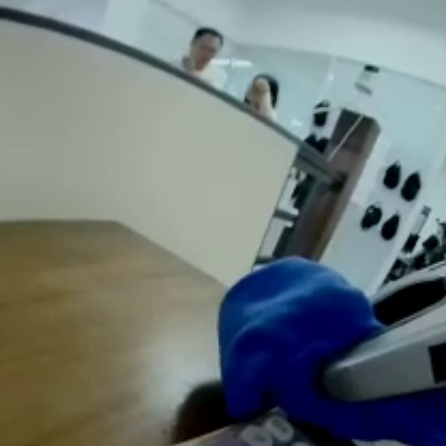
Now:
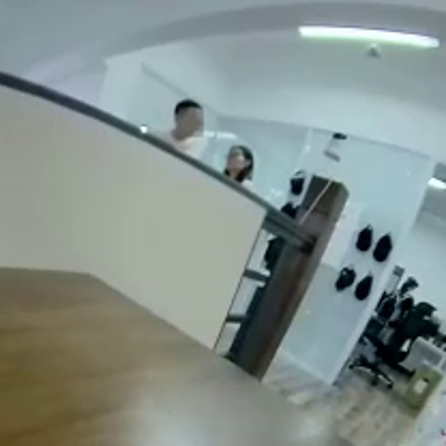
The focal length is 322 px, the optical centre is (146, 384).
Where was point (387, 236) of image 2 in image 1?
[415, 175]
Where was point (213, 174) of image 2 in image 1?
[236, 105]
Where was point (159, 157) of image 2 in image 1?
[179, 87]
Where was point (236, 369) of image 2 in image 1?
hidden
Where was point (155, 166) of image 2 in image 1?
[175, 97]
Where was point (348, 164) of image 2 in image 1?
[380, 98]
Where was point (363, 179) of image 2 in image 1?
[393, 114]
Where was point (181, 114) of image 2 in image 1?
[196, 42]
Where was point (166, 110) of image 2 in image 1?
[179, 38]
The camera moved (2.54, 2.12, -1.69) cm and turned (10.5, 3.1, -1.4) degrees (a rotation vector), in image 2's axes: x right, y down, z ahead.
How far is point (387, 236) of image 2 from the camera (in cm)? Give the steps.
In image 1: (415, 175)
Lens distortion: too large to triangulate
Depth by eye ≈ 238.8 cm
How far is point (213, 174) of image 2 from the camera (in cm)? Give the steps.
In image 1: (236, 105)
Lens distortion: too large to triangulate
Depth by eye ≈ 63.4 cm
